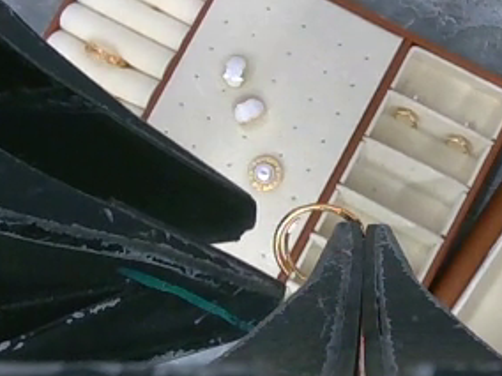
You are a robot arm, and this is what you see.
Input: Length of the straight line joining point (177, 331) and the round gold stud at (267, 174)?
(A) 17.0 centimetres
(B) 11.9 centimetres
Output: A
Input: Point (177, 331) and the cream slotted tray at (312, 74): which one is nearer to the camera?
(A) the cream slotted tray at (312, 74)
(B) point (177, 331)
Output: B
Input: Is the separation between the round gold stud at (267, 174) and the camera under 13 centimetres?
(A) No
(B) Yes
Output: A
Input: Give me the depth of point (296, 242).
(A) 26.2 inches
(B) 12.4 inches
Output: B
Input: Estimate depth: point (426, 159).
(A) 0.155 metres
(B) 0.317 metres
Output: B
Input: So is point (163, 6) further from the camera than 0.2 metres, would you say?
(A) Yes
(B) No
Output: A
